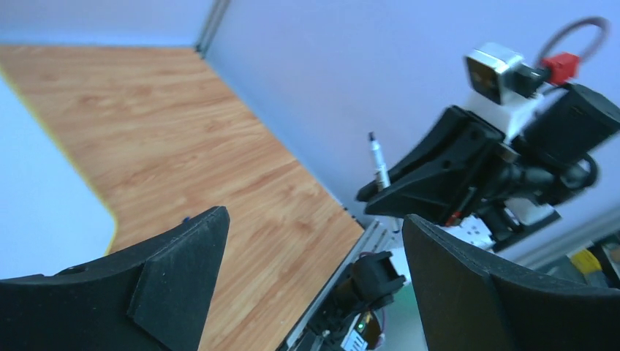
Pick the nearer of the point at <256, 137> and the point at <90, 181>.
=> the point at <90, 181>
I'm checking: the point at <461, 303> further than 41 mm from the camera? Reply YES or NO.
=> YES
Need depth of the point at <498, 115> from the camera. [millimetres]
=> ~266 mm
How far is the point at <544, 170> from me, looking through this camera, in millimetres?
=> ~299 mm
